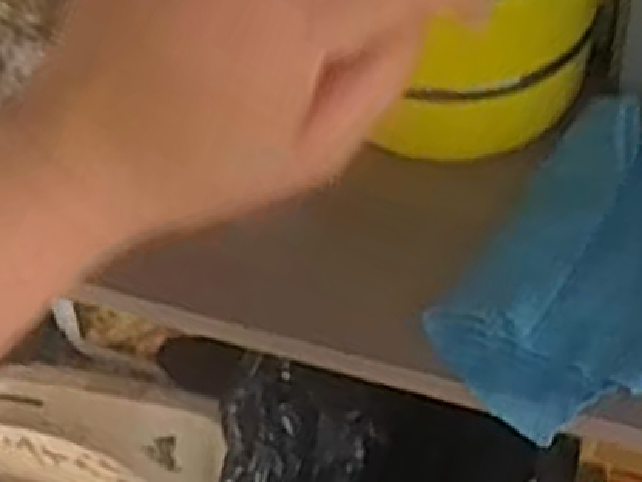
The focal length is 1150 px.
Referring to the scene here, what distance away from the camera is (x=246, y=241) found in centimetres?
59.3

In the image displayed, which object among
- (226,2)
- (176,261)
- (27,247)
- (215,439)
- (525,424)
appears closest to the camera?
(226,2)

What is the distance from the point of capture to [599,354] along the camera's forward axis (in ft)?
1.566

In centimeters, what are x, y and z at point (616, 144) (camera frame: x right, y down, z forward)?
(13.7, -4.5, 52.5)

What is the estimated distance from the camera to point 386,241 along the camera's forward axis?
1.952 feet

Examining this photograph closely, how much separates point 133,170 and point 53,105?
0.030 m

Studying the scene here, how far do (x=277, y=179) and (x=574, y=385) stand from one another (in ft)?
0.703

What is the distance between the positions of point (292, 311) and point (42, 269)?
293 mm

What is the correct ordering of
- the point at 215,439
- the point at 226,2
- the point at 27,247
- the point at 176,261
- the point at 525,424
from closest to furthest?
1. the point at 226,2
2. the point at 27,247
3. the point at 525,424
4. the point at 176,261
5. the point at 215,439

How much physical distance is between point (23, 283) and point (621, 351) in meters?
0.261

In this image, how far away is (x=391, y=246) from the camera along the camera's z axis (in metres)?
0.595

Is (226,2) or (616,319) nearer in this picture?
(226,2)

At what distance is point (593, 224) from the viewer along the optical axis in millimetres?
508

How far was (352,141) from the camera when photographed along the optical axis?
0.320 m

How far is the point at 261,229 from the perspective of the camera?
592 millimetres

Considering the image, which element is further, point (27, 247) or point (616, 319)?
point (616, 319)

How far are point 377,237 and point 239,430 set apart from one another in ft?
1.084

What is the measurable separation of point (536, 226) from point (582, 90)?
87mm

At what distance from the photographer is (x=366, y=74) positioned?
309mm

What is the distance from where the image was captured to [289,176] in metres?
0.315

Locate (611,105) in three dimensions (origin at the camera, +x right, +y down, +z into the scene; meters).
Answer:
(0.137, -0.064, 0.533)

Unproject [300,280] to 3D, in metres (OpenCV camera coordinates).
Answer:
(-0.011, 0.021, 0.602)
